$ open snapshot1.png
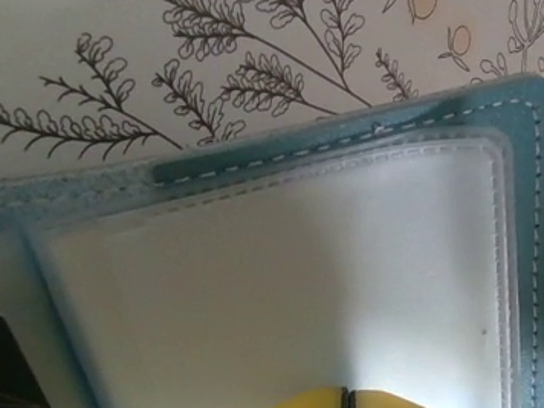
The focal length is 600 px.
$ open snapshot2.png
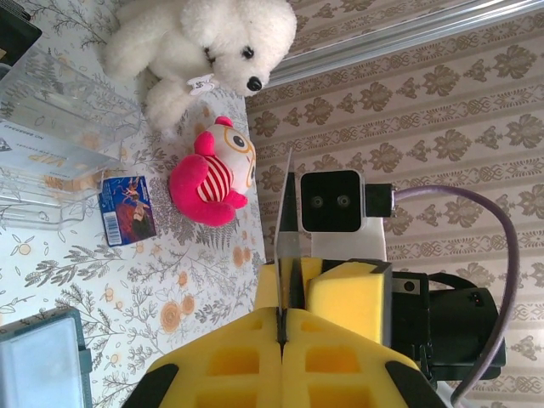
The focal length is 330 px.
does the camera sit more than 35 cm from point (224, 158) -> Yes.
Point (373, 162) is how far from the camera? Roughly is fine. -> Around 75 cm.
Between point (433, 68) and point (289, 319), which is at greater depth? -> Point (433, 68).
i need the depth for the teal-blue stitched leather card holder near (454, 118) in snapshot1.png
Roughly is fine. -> Around 8 cm.
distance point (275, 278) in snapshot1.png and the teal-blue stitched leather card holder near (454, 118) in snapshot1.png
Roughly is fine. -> Around 3 cm.
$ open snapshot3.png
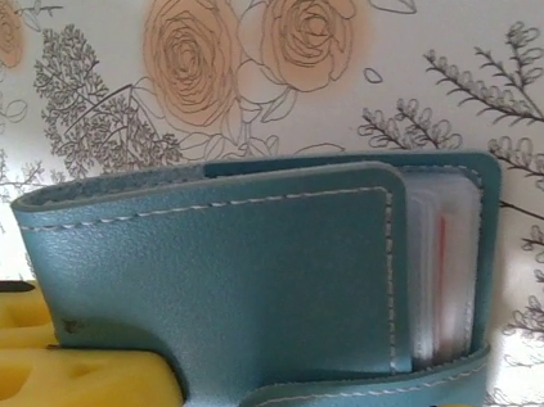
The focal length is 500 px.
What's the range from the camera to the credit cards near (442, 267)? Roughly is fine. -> Around 9 cm.
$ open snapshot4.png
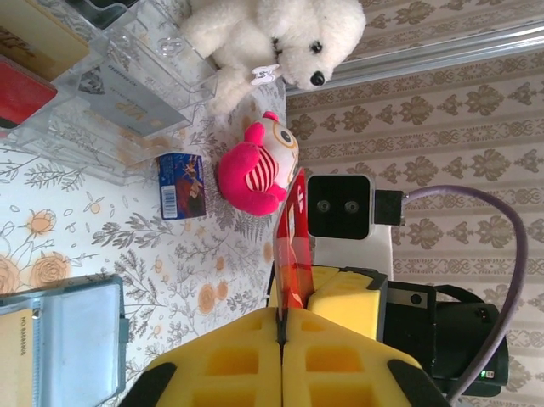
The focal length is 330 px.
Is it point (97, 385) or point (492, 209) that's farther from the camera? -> Point (492, 209).
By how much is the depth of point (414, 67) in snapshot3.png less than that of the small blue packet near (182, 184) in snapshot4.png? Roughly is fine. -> 26 cm.
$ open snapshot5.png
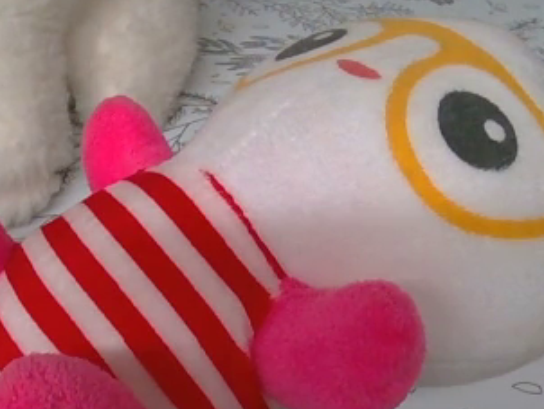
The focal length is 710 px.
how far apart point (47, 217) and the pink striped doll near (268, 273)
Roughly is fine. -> Around 13 cm.
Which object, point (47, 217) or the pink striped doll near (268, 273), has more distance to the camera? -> Point (47, 217).
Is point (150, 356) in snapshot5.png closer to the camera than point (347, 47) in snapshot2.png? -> Yes.
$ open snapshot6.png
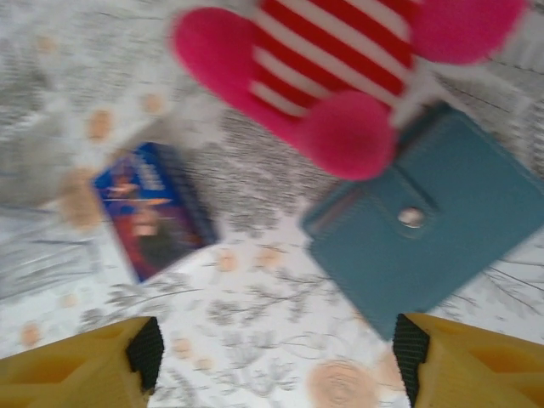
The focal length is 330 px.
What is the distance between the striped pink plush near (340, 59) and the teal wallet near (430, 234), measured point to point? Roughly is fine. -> Around 9 cm.
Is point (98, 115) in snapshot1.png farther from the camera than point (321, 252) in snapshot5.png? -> No.
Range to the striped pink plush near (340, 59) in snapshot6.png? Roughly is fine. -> Around 13 cm.
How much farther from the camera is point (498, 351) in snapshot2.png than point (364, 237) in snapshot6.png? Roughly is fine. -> 5 cm.
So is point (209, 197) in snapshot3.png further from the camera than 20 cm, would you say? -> No.
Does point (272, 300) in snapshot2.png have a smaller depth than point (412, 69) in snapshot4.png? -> Yes.
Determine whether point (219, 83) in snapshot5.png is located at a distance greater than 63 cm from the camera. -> No.
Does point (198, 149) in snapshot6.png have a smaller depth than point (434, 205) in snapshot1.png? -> No.
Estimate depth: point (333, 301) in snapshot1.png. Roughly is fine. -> Around 9 cm.
